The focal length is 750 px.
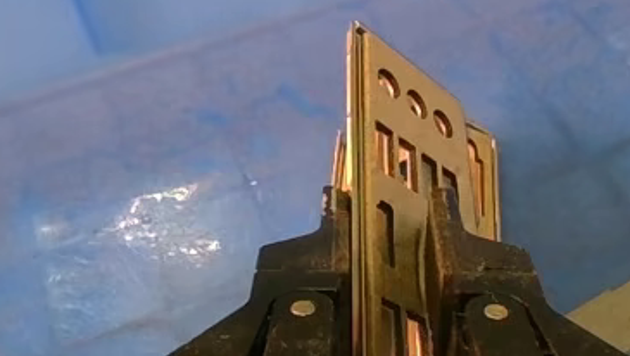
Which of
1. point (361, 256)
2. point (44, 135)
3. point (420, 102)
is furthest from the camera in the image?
point (44, 135)

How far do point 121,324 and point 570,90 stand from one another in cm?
14.5

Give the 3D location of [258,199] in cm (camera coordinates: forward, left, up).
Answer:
(20.9, 1.5, -0.6)

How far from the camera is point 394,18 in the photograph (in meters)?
0.248

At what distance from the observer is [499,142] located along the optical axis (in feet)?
0.703

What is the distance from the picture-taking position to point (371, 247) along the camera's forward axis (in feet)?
0.481

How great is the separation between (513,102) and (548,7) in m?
0.044

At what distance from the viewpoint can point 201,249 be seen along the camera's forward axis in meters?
0.201

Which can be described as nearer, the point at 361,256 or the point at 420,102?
the point at 361,256

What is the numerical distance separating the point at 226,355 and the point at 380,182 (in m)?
0.059

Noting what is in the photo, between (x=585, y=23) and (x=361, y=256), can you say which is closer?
(x=361, y=256)

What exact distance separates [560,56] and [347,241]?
0.409 feet

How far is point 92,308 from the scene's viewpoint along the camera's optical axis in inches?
7.60

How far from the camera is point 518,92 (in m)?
0.225

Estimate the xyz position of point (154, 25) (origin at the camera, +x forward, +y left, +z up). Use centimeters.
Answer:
(23.8, 4.9, 4.7)

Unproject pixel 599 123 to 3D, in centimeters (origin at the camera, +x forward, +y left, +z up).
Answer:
(21.6, -8.3, 1.6)

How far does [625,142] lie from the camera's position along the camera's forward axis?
211mm

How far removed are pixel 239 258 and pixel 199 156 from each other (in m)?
0.037

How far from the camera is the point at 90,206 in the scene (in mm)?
212

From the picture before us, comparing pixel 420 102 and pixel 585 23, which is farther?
pixel 585 23

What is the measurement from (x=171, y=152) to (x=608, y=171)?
0.408ft

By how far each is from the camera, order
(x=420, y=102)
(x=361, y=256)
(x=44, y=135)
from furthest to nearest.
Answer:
(x=44, y=135) → (x=420, y=102) → (x=361, y=256)

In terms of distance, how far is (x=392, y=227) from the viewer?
0.507 feet
